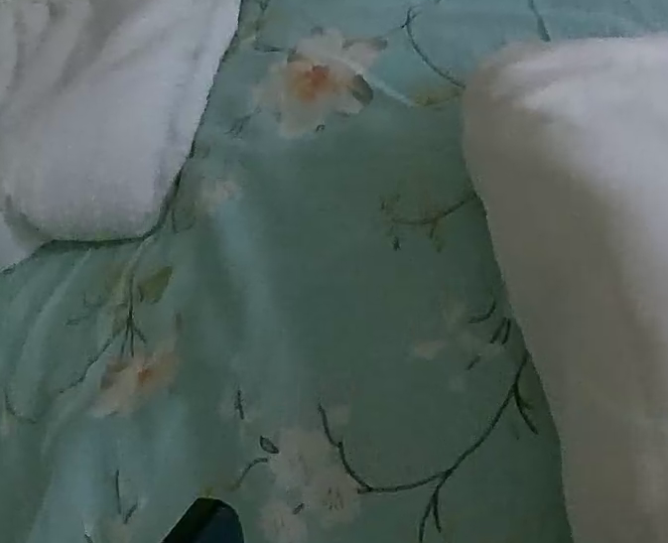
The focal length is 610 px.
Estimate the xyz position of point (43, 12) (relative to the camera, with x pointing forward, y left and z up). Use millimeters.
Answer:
(566, 329, 275)

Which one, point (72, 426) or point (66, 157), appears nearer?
point (72, 426)

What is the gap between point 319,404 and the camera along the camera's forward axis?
0.272 m

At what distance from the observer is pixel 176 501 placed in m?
0.268

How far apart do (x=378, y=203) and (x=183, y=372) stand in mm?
142

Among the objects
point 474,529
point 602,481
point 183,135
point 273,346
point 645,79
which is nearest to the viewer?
point 602,481

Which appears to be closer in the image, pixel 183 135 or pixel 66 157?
pixel 66 157

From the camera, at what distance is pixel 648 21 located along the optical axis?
36.8 centimetres

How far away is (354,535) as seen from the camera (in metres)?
0.226

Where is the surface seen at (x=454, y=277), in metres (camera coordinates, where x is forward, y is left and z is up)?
(0.296, -0.059, -0.003)

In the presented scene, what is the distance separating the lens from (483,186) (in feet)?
0.856

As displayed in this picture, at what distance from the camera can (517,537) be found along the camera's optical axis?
202 millimetres

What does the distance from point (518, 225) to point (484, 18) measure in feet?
0.863

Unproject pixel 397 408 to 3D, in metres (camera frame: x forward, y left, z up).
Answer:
(0.259, -0.027, -0.059)

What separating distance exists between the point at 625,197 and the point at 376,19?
0.324m

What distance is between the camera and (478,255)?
0.299m

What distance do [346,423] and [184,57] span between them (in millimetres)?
353

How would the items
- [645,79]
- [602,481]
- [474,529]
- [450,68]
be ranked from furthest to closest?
[450,68]
[645,79]
[474,529]
[602,481]

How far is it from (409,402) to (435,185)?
0.136 m

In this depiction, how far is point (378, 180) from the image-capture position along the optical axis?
0.360 metres

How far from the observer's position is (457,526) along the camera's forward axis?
0.214m

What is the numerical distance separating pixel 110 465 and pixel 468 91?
0.261 m

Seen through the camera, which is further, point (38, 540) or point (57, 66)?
point (57, 66)
